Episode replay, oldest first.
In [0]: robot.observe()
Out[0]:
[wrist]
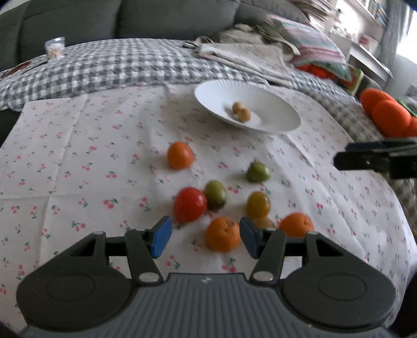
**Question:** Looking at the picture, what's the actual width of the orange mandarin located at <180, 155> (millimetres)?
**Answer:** ~35 millimeters.

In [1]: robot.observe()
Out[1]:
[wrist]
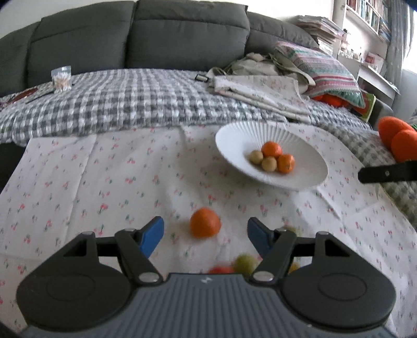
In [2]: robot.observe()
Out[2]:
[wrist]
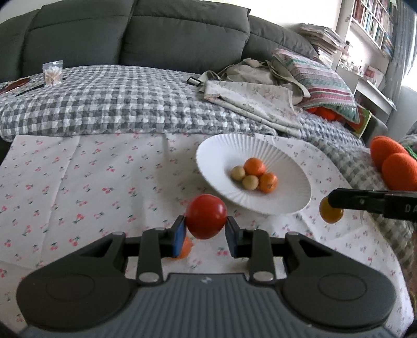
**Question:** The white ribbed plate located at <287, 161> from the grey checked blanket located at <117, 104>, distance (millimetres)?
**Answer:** ~390 millimeters.

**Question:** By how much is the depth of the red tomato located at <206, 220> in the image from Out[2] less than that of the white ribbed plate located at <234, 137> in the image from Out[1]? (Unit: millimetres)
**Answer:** 235 millimeters.

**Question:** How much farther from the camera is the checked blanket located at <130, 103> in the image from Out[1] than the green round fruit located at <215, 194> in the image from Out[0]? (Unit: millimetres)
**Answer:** 189 millimeters.

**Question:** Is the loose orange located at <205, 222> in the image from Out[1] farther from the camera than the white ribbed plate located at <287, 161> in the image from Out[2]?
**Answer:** No.

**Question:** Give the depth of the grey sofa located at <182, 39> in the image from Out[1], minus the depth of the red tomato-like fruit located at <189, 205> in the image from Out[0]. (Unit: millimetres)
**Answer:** 551 millimeters.

